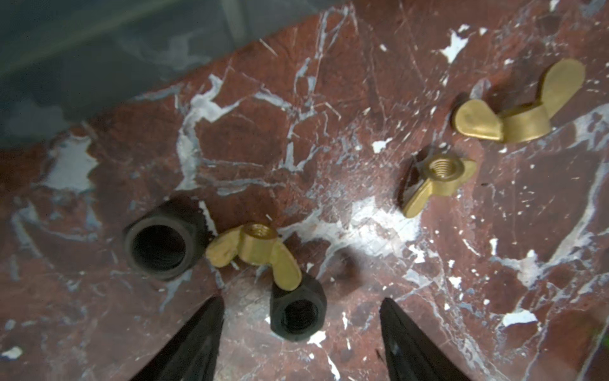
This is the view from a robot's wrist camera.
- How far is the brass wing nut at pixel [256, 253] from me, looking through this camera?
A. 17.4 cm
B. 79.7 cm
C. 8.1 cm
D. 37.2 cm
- C.
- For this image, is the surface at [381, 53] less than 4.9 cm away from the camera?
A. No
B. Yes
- A.
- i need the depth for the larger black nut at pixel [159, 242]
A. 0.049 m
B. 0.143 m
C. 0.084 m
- C.
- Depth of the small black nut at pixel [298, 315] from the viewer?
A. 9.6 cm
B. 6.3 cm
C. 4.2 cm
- A.
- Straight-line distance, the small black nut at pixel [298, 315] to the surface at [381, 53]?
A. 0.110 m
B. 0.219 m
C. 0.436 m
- A.
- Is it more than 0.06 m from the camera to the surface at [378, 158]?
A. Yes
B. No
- A.
